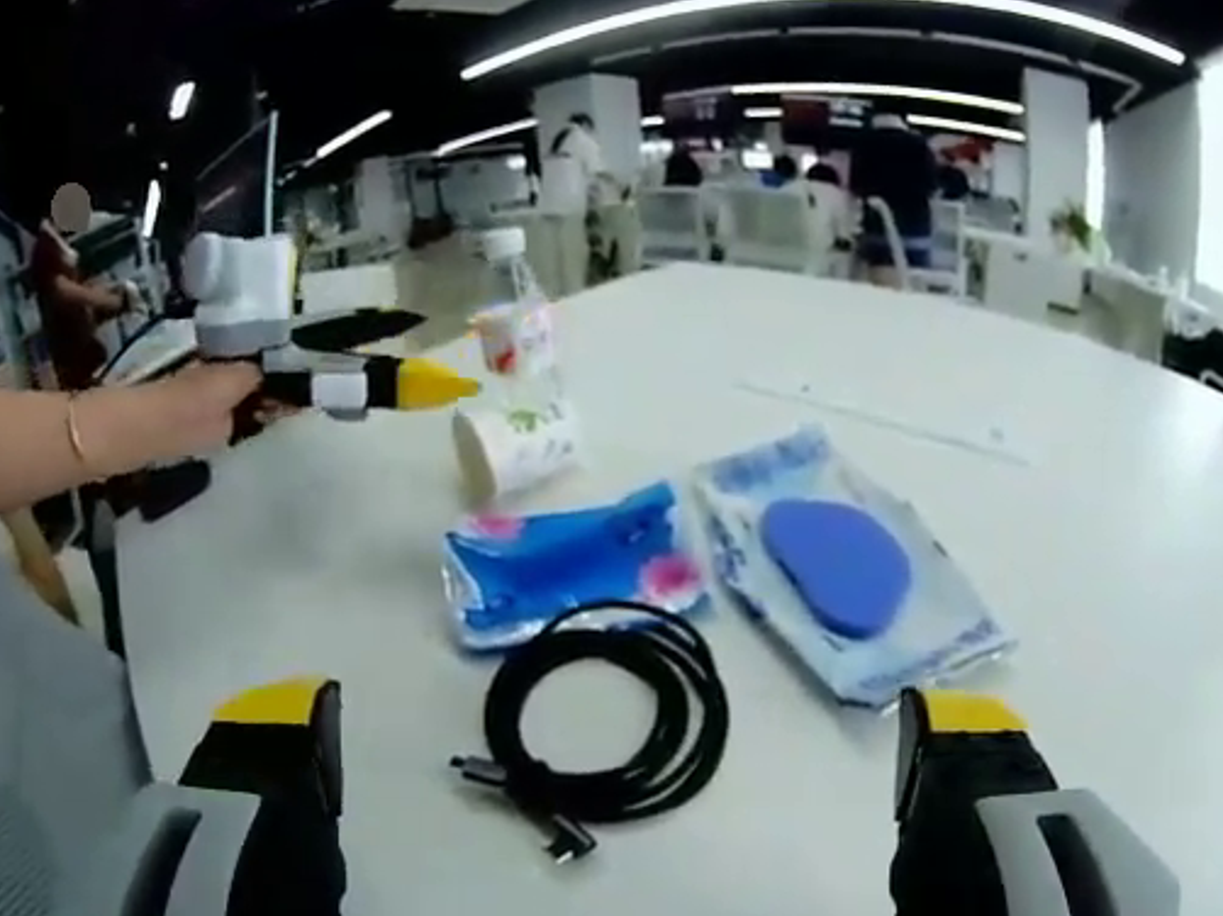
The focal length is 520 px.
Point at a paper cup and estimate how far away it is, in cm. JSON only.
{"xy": [507, 449], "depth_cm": 33.4}
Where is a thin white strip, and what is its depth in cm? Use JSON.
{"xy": [522, 125], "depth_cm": 493.2}
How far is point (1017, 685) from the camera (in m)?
0.179
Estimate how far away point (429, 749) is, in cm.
19.9
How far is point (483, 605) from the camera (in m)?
0.256
